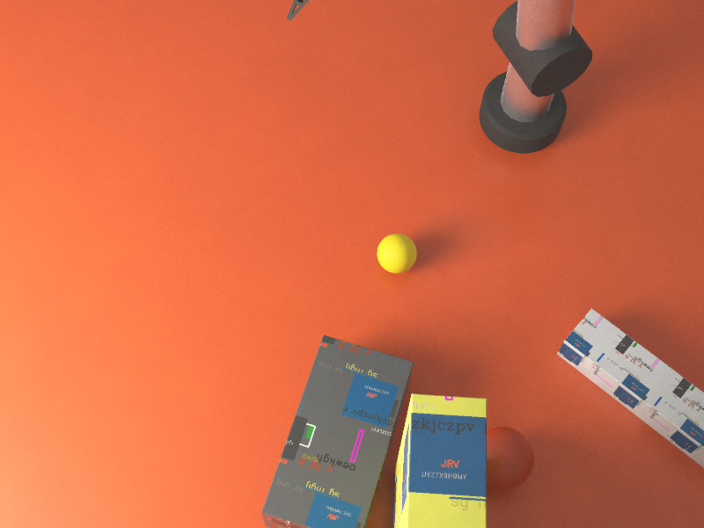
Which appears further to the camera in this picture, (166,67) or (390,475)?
(166,67)

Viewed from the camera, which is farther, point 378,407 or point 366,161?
point 366,161

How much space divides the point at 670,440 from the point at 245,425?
40.1 centimetres

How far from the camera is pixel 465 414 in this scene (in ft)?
2.507

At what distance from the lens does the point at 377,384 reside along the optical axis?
0.936m

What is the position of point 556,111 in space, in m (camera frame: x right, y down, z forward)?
(0.217, -0.162, 1.098)

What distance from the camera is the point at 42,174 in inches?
43.04

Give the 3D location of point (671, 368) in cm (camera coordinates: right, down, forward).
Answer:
(30.0, 9.8, 97.2)

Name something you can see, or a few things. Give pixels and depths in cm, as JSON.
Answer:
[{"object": "box", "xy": [338, 438], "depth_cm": 91.3}]

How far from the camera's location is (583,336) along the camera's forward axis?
98.5 cm

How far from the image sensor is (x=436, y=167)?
3.627ft

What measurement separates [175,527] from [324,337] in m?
0.218

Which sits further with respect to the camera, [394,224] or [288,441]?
[394,224]

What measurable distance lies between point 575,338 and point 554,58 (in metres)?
0.265

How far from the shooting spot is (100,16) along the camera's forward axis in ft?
3.889

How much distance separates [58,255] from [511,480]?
502 millimetres

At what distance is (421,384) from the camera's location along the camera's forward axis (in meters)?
1.000

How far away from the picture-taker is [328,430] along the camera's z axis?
36.06 inches
